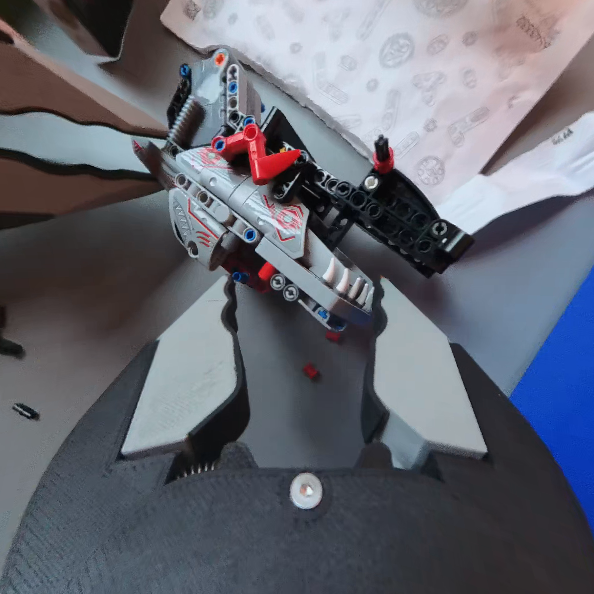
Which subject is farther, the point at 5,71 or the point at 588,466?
the point at 5,71

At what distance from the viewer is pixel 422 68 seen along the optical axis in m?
0.17

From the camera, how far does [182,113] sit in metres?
0.15

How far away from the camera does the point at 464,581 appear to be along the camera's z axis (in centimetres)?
3.8

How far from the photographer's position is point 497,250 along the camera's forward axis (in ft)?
0.55

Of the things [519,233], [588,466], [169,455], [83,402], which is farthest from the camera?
[83,402]

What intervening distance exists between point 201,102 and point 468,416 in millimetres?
189

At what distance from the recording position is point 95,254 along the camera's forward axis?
0.689 feet

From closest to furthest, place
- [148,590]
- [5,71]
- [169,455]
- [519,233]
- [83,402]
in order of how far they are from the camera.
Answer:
[148,590] < [169,455] < [5,71] < [519,233] < [83,402]

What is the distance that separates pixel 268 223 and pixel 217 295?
0.131 feet

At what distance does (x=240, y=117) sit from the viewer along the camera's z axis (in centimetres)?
14.1

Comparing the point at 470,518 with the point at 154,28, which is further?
the point at 154,28

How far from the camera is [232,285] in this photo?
0.421ft

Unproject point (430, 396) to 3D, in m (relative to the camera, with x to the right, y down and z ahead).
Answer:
(0.036, 0.026, 0.071)

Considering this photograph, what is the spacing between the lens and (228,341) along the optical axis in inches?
3.55

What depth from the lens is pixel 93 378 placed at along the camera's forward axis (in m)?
0.20

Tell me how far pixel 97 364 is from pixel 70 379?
0.078 ft

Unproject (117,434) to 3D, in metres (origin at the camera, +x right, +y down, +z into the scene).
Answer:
(-0.041, 0.031, 0.063)

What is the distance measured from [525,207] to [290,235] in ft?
0.51

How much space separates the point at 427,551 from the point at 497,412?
0.132 ft

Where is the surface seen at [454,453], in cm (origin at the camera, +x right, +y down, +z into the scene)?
(3.5, 3.4, 5.8)

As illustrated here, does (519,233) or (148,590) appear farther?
(519,233)

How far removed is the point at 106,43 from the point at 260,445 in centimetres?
31.3
